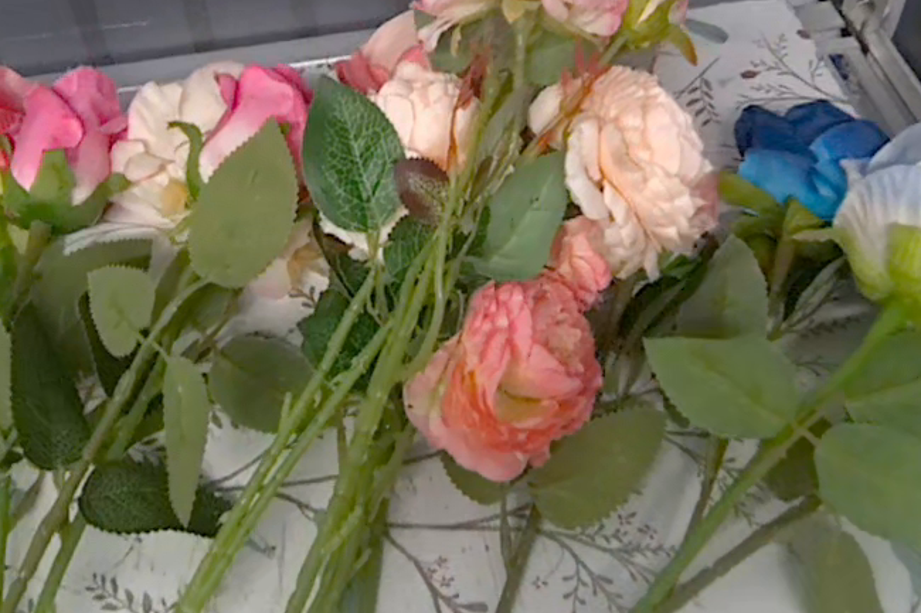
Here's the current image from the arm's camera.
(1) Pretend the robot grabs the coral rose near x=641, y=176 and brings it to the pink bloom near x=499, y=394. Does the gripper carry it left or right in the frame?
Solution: left
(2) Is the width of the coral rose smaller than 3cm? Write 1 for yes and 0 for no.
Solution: 0
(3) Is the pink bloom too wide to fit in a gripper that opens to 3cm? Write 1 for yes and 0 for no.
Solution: 1
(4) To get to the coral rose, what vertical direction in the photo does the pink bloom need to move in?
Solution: up
